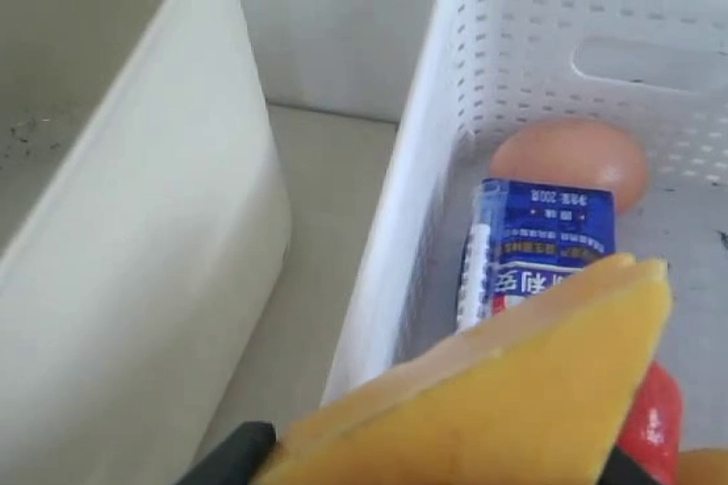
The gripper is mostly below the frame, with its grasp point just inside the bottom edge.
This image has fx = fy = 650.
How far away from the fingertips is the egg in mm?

144 mm.

